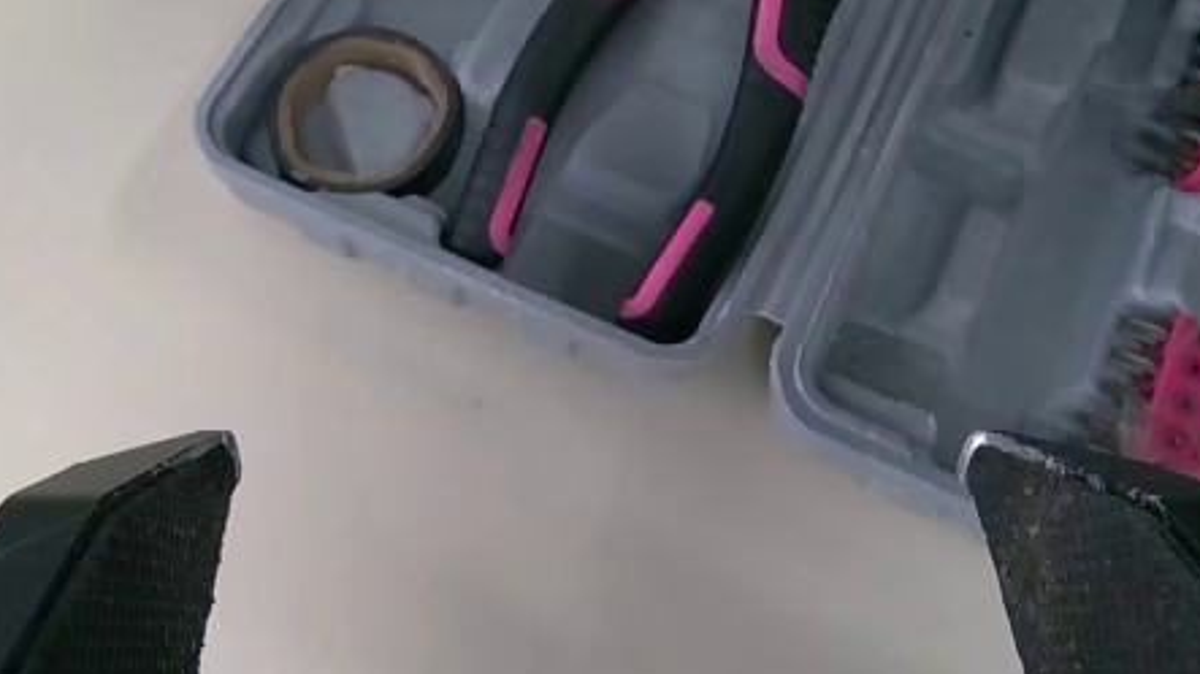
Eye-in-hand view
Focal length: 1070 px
Suppose another picture is butted against this photo's left edge. Is the tape roll nearer that shared border than the opposite edge?
yes

Moving the tape roll away from the photo's centre by pulling: which side is the puller on, left or right?
left

